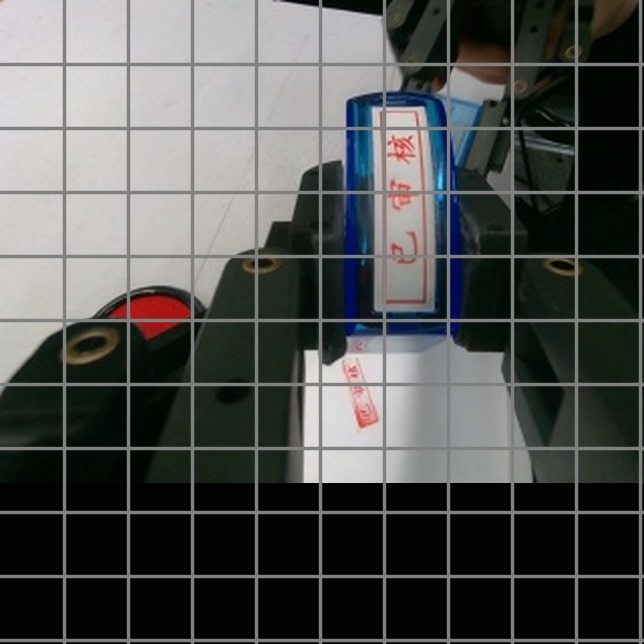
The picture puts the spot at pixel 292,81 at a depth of 391 mm.
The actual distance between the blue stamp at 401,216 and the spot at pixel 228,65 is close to 362 mm.
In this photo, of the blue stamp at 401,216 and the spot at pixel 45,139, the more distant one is the spot at pixel 45,139.
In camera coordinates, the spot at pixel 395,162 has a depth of 95 mm.
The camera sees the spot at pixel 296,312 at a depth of 66 mm.
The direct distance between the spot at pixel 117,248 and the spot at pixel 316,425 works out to 166 mm.
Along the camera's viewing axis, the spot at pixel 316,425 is 221 mm out.
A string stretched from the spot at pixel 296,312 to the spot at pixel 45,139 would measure 352 mm.
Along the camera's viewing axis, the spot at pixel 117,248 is 285 mm out.
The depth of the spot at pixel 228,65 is 403 mm.
